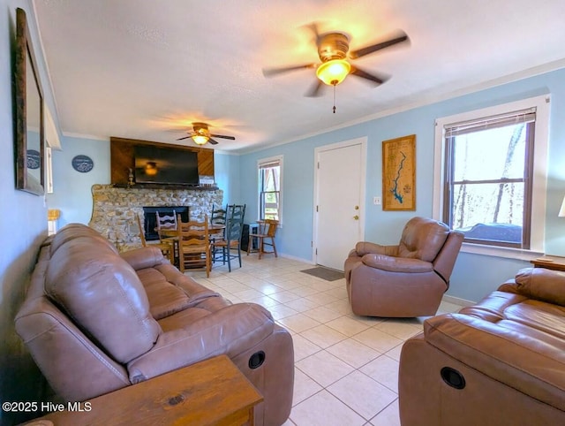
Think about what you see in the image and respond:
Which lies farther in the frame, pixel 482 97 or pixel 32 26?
pixel 482 97

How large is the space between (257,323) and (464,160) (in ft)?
9.78

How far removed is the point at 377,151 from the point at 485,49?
66.4 inches

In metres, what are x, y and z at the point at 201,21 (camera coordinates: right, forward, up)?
(-0.53, 1.79, 1.26)

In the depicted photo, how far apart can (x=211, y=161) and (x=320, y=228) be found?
3162mm

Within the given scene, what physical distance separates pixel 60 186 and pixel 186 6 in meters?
4.57

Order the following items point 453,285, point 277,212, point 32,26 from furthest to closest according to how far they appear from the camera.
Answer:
point 277,212, point 453,285, point 32,26

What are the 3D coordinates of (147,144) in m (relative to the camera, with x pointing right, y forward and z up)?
(-2.70, 5.42, 1.37)

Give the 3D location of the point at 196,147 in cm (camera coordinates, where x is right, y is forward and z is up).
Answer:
(-190, 596, 145)

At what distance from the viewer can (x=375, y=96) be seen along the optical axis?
122 inches

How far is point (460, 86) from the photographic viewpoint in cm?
281

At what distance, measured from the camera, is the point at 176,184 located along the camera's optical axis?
5641 mm

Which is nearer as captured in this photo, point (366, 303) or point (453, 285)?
point (366, 303)

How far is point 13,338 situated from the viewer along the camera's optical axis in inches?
39.3

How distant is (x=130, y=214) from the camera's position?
5.30 metres

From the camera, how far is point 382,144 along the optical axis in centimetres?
365

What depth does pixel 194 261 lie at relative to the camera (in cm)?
439

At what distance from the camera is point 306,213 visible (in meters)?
4.93

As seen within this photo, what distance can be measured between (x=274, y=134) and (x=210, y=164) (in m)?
2.05

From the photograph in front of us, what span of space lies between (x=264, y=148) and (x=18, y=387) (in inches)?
213

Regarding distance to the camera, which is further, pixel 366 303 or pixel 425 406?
pixel 366 303

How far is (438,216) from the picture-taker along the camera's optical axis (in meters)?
3.11

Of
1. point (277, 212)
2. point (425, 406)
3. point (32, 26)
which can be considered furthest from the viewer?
point (277, 212)
